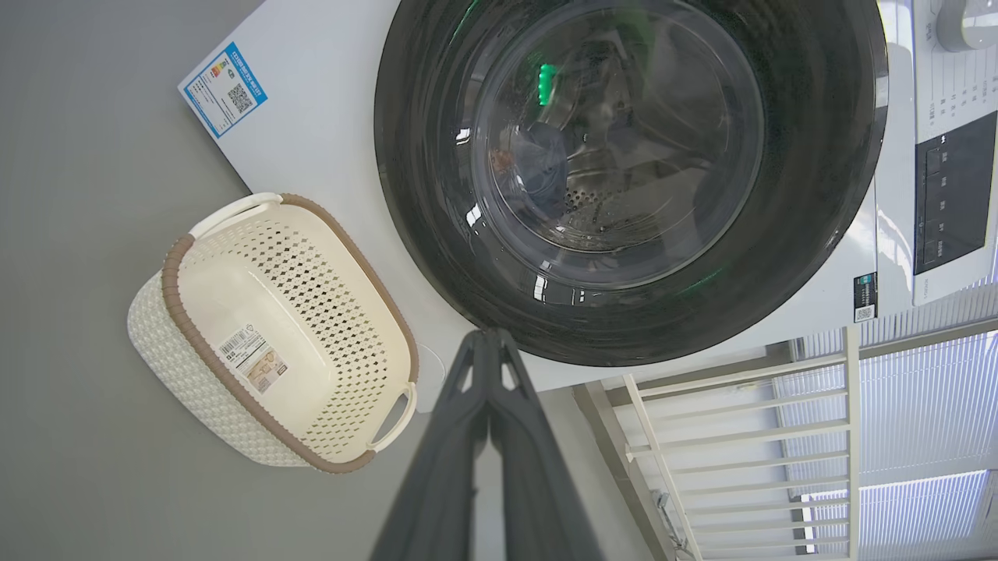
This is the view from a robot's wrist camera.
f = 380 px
<question>Planning a pinch grasp on the basket: how wide is it? Answer in cm. Reply in plain English.</question>
<answer>The breadth of the basket is about 27.1cm.</answer>
